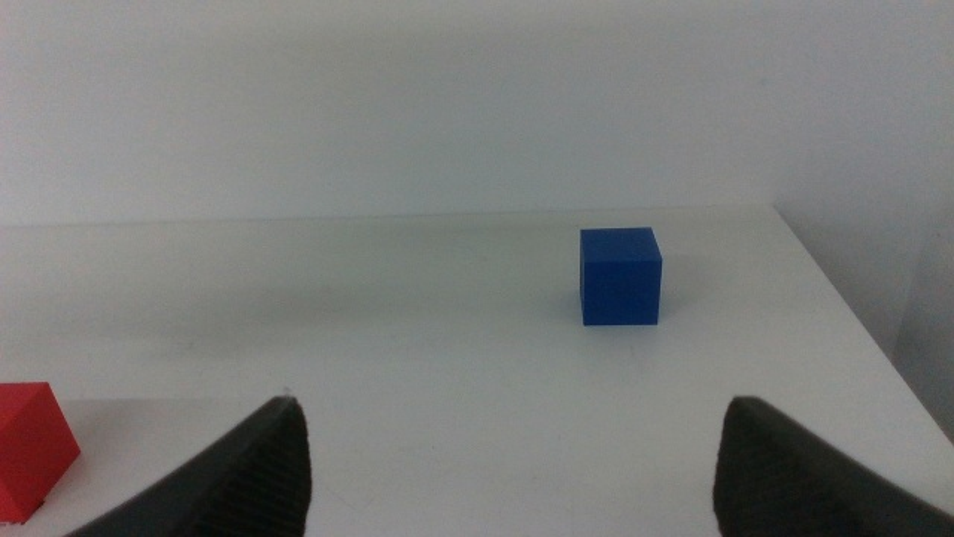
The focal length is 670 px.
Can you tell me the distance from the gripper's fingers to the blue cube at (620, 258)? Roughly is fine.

13 inches

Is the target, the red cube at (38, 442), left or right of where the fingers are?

Left

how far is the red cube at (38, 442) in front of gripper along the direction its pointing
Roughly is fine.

7 inches

